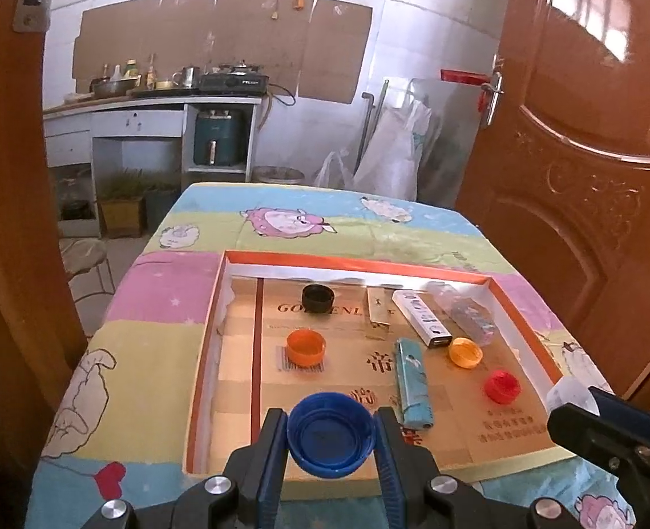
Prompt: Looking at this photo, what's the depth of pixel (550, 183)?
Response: 27.9 inches

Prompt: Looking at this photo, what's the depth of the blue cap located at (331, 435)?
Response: 4.3 inches

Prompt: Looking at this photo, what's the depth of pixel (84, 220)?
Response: 63.3 inches

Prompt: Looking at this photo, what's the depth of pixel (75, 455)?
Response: 6.0 inches

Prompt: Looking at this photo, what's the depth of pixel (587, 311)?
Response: 22.7 inches

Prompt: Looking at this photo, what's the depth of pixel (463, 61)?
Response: 73.5 inches

